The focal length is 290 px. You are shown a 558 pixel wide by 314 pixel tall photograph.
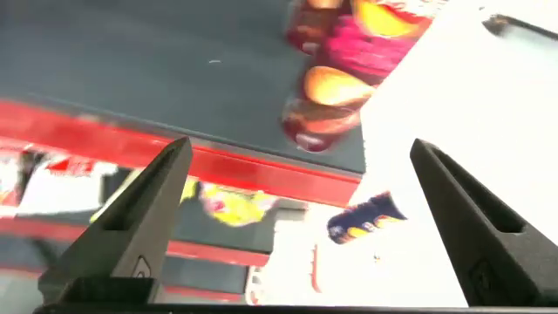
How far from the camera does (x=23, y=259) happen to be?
2.737 feet

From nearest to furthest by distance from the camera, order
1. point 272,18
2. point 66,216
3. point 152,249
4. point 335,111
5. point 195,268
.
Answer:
point 152,249 → point 335,111 → point 272,18 → point 66,216 → point 195,268

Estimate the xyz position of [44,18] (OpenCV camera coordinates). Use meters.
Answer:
(-0.233, -0.137, 0.283)

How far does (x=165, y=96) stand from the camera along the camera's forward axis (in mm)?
272

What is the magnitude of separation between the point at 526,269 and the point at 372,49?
0.478 ft

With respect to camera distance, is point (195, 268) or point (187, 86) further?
point (195, 268)

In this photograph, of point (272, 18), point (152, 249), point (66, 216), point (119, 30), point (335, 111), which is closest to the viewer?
point (152, 249)

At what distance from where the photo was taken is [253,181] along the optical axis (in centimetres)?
28.1

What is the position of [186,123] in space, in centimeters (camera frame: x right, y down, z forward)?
(-8.5, -3.1, 26.2)

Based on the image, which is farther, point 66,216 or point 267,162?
point 66,216

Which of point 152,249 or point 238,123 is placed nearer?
point 152,249

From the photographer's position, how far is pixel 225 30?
345 millimetres

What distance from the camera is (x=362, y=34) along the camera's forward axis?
0.578 ft

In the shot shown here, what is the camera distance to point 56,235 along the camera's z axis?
582 mm

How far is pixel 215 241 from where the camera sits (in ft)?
2.043

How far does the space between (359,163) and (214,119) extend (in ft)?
0.487

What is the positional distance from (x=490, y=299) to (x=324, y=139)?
193 millimetres

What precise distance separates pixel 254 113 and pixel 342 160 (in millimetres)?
99

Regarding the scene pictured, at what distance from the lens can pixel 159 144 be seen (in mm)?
252

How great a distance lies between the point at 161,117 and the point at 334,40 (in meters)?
0.163

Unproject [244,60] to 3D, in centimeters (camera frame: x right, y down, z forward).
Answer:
(-3.9, -11.0, 32.6)

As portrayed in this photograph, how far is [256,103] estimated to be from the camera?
0.972ft
